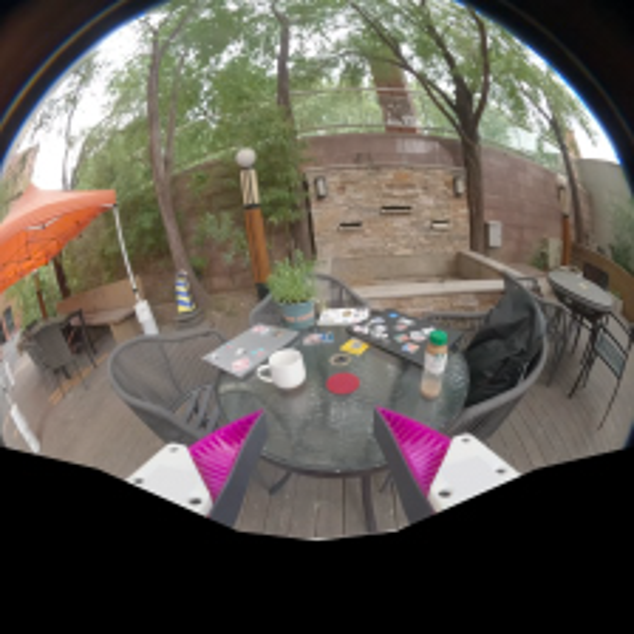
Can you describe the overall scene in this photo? This is an outdoor patio with a wooden deck, dark chairs and a glass-topped table with various items on it. Behind it are trees, a stone-faced wall and a lamp post, and an orange canopy stands to the left. A gripper with bright pink inner surfaces reaches in from the bottom.
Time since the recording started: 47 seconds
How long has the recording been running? 47 seconds
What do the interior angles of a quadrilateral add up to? The interior angles of a quadrilateral add up to 360 degrees.
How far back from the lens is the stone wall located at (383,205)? 3.33 m
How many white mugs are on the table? One
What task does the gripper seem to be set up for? Probably placing the mug on the coaster
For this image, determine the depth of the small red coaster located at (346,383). 0.65 m
